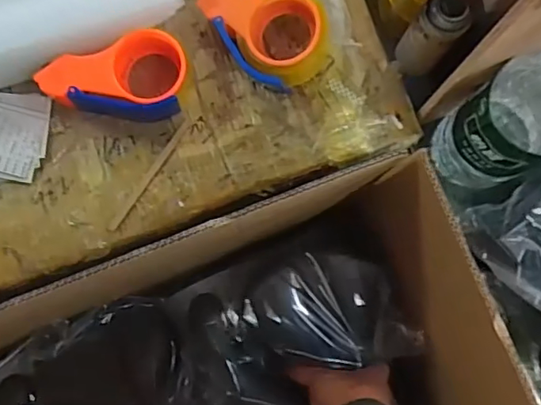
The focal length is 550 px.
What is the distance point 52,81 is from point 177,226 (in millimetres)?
195

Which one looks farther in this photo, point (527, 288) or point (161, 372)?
point (161, 372)

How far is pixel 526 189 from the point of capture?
577mm

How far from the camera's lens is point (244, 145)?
1.975 ft

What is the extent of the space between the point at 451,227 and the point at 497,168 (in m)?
0.14

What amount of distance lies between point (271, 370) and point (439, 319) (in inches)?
8.93

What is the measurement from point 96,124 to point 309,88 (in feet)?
0.78

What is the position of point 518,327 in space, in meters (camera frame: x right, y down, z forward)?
(0.299, 0.151, 0.681)

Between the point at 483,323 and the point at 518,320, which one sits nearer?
the point at 483,323

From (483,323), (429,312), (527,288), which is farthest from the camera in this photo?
(429,312)

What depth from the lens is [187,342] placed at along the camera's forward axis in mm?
673

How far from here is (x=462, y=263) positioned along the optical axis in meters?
0.48

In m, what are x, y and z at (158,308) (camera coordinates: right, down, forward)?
(-0.145, 0.138, 0.707)

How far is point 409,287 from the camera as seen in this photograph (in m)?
0.66

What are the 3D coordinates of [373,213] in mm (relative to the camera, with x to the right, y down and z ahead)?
(126, 14, 684)

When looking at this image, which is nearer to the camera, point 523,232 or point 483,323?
point 483,323

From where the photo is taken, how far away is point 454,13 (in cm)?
55.6

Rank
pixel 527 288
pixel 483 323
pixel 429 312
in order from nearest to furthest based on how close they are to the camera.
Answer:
pixel 483 323, pixel 527 288, pixel 429 312

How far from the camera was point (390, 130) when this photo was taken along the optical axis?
61.5cm

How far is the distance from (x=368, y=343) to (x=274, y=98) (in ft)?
1.03

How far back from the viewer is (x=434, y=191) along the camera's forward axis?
0.48 meters

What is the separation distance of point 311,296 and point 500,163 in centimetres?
25.6

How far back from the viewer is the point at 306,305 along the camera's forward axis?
67.1 centimetres
